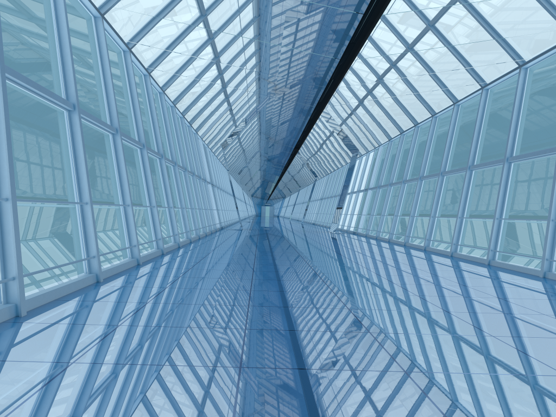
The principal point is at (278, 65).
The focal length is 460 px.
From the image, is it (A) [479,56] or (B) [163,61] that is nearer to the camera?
(A) [479,56]

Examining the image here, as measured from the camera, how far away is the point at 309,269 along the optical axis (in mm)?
7891

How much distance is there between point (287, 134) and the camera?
16.9 metres

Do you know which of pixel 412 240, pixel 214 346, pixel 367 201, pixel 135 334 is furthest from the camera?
pixel 412 240

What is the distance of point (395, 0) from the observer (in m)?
5.95

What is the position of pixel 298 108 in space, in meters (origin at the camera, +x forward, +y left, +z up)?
(12.64, -0.57, -1.20)

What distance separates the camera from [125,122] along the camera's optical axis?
26.4 m

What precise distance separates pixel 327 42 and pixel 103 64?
14.1 ft

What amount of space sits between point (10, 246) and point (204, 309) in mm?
1845

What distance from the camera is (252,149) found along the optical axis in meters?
23.5

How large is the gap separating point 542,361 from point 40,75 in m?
37.3

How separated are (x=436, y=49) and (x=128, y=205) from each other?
616cm

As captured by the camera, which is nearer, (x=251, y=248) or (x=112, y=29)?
(x=112, y=29)

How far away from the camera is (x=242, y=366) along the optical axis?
2808mm

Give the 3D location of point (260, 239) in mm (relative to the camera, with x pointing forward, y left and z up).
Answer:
(15782, 587, -5990)

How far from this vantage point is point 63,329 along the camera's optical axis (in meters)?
3.52

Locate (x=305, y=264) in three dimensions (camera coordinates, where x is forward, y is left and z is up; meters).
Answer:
(8.63, -0.52, -3.74)

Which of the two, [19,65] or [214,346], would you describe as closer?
[214,346]

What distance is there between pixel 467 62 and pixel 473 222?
947 inches

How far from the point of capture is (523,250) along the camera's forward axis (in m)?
31.0

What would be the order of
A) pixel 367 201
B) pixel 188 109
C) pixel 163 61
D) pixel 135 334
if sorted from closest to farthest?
pixel 135 334 → pixel 163 61 → pixel 188 109 → pixel 367 201

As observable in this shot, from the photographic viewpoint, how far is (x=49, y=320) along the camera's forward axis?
12.4 feet

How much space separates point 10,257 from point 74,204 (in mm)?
23856
